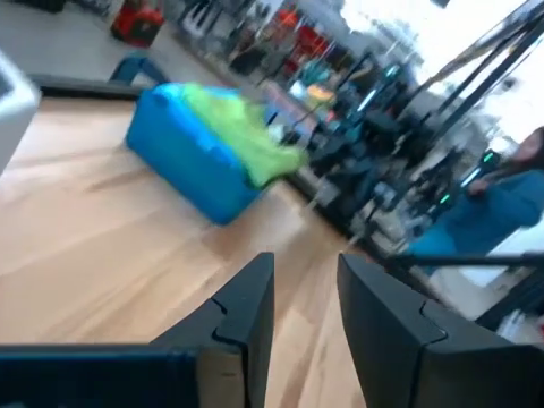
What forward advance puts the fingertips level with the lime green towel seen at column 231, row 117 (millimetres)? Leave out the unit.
398
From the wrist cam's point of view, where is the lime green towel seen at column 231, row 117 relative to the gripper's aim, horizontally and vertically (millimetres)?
left by 72 and up by 1
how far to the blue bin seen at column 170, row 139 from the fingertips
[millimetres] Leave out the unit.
372
